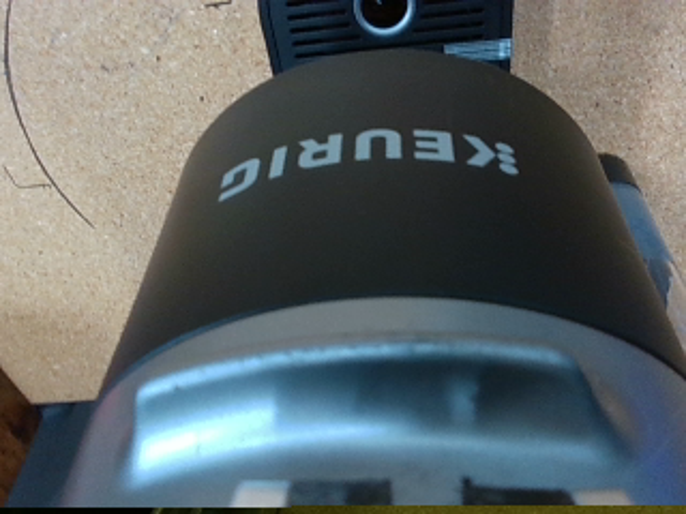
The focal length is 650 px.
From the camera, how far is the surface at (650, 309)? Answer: 10.9 centimeters or so.
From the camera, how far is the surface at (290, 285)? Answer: 9.4 centimeters or so.
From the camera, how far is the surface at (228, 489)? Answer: 7.5 centimeters or so.
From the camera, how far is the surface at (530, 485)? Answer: 7.3 centimeters or so.
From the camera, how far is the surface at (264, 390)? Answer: 8.0 centimeters or so.
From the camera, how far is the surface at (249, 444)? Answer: 7.7 centimeters or so.
